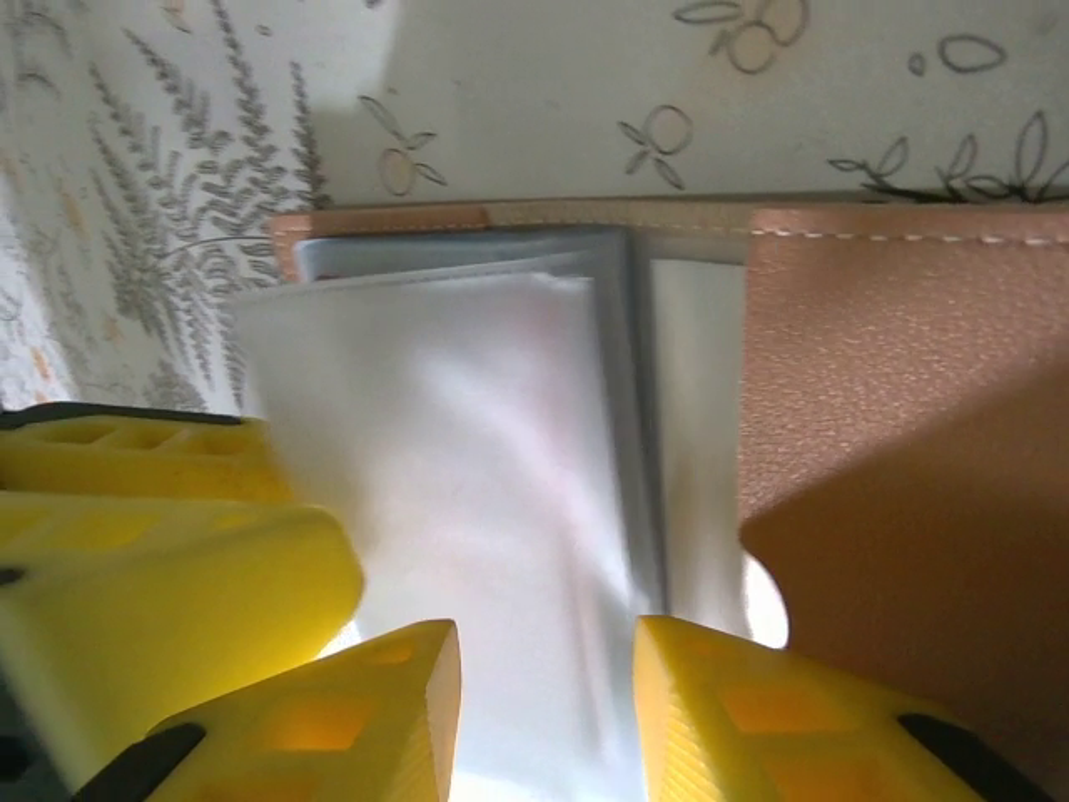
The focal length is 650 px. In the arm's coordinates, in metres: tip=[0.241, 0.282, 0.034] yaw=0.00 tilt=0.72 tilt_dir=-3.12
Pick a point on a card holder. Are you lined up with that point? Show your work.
Card holder: pixel (902, 385)
Spot straight below the gripper: (597, 603)
Offset right in the picture ≈ 0.033 m
Offset up in the picture ≈ 0.045 m
Picture right, in the arm's axes = (cos(yaw), sin(yaw)) = (cos(0.00), sin(0.00)) = (1.000, 0.000)
Picture up, in the arm's axes = (-sin(yaw), cos(yaw)) = (0.000, 1.000)
Move = offset right · picture right + offset up · picture up = 0.033 · (1.000, 0.000) + 0.045 · (0.000, 1.000) = (0.033, 0.045) m
Goal = tip + move = (0.241, 0.282) + (0.033, 0.045) = (0.274, 0.327) m
Distance to move = √(0.033² + 0.045²) = 0.056 m
Lined up (within 0.02 m)? 0.056 ≥ 0.02, so no
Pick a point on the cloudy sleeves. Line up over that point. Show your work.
Cloudy sleeves: pixel (453, 435)
Spot straight below the gripper: (597, 603)
Offset right in the picture ≈ -0.023 m
Offset up in the picture ≈ 0.025 m
Picture right, in the arm's axes = (cos(yaw), sin(yaw)) = (cos(0.00), sin(0.00)) = (1.000, 0.000)
Picture up, in the arm's axes = (-sin(yaw), cos(yaw)) = (0.000, 1.000)
Move = offset right · picture right + offset up · picture up = -0.023 · (1.000, 0.000) + 0.025 · (0.000, 1.000) = (-0.023, 0.025) m
Goal = tip + move = (0.241, 0.282) + (-0.023, 0.025) = (0.218, 0.307) m
Distance to move = √((-0.023)² + 0.025²) = 0.034 m
Already lined up (within 0.02 m)? 0.034 ≥ 0.02, so no
